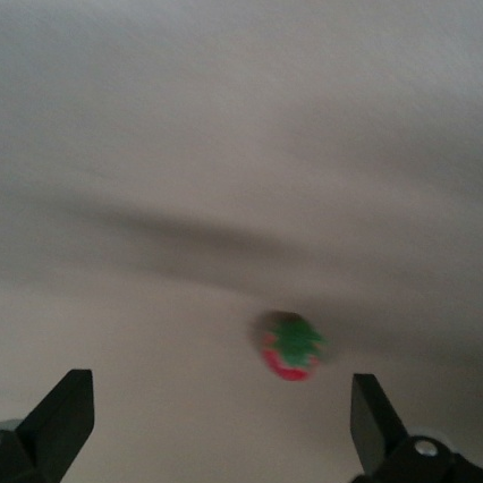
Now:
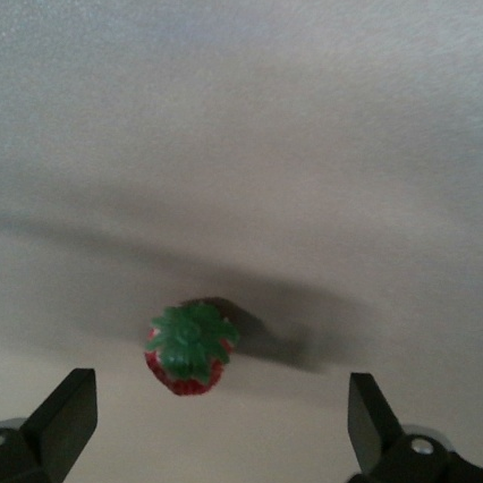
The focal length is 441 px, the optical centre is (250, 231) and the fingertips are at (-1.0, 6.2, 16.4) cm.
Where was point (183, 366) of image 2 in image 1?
[294, 361]
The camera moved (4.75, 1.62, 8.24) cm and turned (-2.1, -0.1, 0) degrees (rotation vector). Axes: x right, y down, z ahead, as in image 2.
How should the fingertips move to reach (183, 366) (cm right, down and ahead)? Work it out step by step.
In image 1: (294, 361)
Lens distortion: small
Corrected for the turn = (294, 361) rotated by (2.1, 0.1, 0) degrees = (294, 344)
Parallax in x = 294 - 183 = 111 px
Pixels from centre = 294 - 250 = 44 px
Depth = (focal length · move right - pixels from centre · move ahead) / parallax = (441 · 4.75 - 44 · 8.24) / 111 = (2094.75 - 362.56) / 111 = 1732.19 / 111 = 15.6 cm
Right of the camera = (x - centre x) · depth / focal length = (183 - 250) · 15.6 / 441 = -2.4 cm
Down from the camera = (y - centre y) · depth / focal length = (366 - 231) · 15.6 / 441 = 4.8 cm
From the fingertips = (right, down, depth) - fingertips = (-2.4, 4.8, 15.6) - (-1.0, 6.2, 16.4) = (-1.4, -1.4, -0.8) cm
Would closing now pinch that exact spot? maybe
